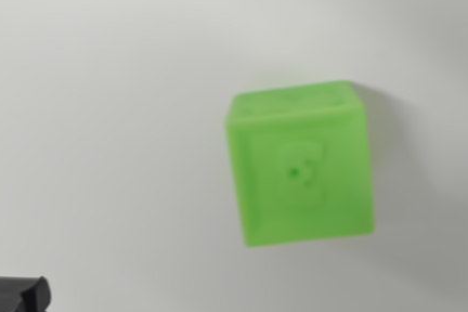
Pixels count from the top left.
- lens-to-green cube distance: 209mm
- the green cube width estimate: 53mm
